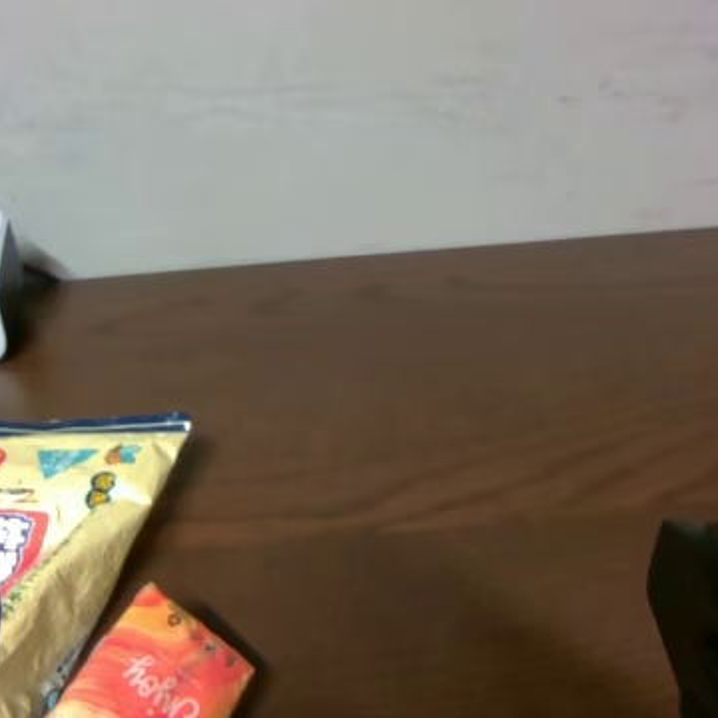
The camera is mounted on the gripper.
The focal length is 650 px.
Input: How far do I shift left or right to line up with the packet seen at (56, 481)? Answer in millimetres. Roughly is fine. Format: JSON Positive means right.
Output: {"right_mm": -117}
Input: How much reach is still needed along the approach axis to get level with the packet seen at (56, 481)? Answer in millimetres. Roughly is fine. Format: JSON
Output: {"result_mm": 176}
